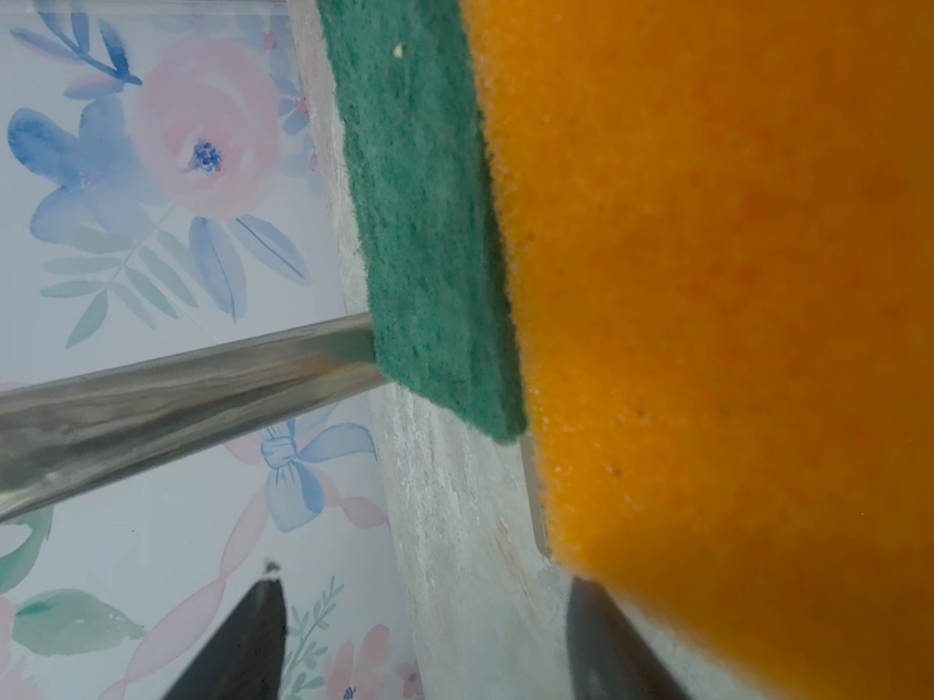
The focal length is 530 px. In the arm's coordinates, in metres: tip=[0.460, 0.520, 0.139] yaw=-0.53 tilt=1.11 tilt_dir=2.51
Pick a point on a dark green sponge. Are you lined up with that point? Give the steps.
Dark green sponge: pixel (388, 0)
Spot straight below the gripper: (548, 549)
Error right in the picture ≈ -0.060 m
Error up in the picture ≈ 0.100 m
Picture right, in the arm's axes = (cos(yaw), sin(yaw)) = (cos(-0.53), sin(-0.53)) = (0.863, -0.506)
Picture up, in the arm's axes = (-sin(yaw), cos(yaw)) = (0.506, 0.863)
Move = error right · picture right + error up · picture up = -0.060 · (0.863, -0.506) + 0.100 · (0.506, 0.863) = (-0.001, 0.117) m
New position = tip + move = (0.460, 0.520) + (-0.001, 0.117) = (0.459, 0.637) m
Length of the move = √((-0.001)² + 0.117²) = 0.117 m
Lined up (within 0.02 m)? 0.117 ≥ 0.02, so no
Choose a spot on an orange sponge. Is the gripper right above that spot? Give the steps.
Orange sponge: pixel (775, 39)
Spot straight below the gripper: (548, 549)
Error right in the picture ≈ 0.026 m
Error up in the picture ≈ 0.086 m
Picture right, in the arm's axes = (cos(yaw), sin(yaw)) = (cos(-0.53), sin(-0.53)) = (0.863, -0.506)
Picture up, in the arm's axes = (-sin(yaw), cos(yaw)) = (0.506, 0.863)
Move = error right · picture right + error up · picture up = 0.026 · (0.863, -0.506) + 0.086 · (0.506, 0.863) = (0.066, 0.061) m
New position = tip + move = (0.460, 0.520) + (0.066, 0.061) = (0.526, 0.581) m
Length of the move = √(0.066² + 0.061²) = 0.090 m
Lined up (within 0.02 m)? 0.090 ≥ 0.02, so no
